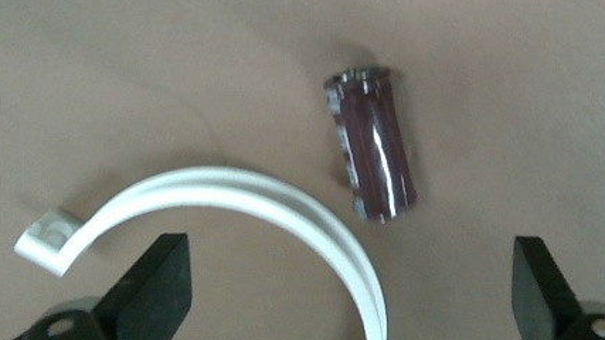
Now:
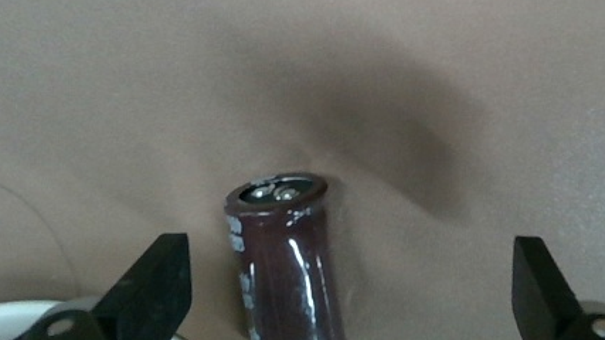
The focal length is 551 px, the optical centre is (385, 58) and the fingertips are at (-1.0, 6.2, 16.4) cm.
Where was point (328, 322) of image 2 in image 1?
[397, 162]
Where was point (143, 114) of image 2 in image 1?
[259, 34]
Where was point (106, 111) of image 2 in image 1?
[234, 34]
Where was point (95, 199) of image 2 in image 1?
[231, 94]
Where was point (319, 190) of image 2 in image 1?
[384, 72]
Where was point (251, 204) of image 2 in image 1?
[341, 81]
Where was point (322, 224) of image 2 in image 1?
[389, 94]
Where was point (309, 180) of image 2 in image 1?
[377, 67]
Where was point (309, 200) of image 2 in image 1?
[379, 77]
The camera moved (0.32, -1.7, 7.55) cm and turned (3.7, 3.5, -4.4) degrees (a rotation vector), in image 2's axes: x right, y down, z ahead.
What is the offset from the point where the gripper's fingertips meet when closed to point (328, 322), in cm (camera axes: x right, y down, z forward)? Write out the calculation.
Same point in image 1: (397, 162)
Lens distortion: small
Corrected for the turn = (397, 162) rotated by (-3.7, -3.5, 4.4) degrees = (354, 199)
Parallax in y = 199 - 322 = -123 px
Pixels from centre = 199 - 58 = 141 px
Depth = (focal length * move down - pixels from centre * move ahead) / parallax = (551 * (-1.7) - 141 * 7.55) / (-123) = (-936.7 - 1064.55) / (-123) = -2001.25 / (-123) = 16.3 cm
Right of the camera = (x - centre x) * depth / focal length = (328 - 385) * 16.3 / 551 = -1.7 cm
Down from the camera = (y - centre y) * depth / focal length = (322 - 58) * 16.3 / 551 = 7.8 cm
From the fingertips = (right, down, depth) - fingertips = (-1.7, 7.8, 16.3) - (-1.0, 6.2, 16.4) = (-0.7, 1.6, -0.1) cm
Between the fingers? maybe
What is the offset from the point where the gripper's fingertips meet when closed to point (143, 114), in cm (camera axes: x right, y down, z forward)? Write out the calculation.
Same point in image 1: (259, 34)
Lens distortion: small
Corrected for the turn = (259, 34) rotated by (-3.7, -3.5, 4.4) degrees = (224, 58)
Parallax in x = 224 - 143 = 81 px
Pixels from centre = 224 - 385 = -161 px
Depth = (focal length * move right - pixels from centre * move ahead) / parallax = (551 * 0.32 - (-161) * 7.55) / 81 = (176.32 - (-1215.55)) / 81 = 1391.87 / 81 = 17.2 cm
Right of the camera = (x - centre x) * depth / focal length = (143 - 385) * 17.2 / 551 = -7.6 cm
Down from the camera = (y - centre y) * depth / focal length = (114 - 58) * 17.2 / 551 = 1.7 cm
From the fingertips = (right, down, depth) - fingertips = (-7.6, 1.7, 17.2) - (-1.0, 6.2, 16.4) = (-6.6, -4.5, 0.8) cm
Between the fingers? no
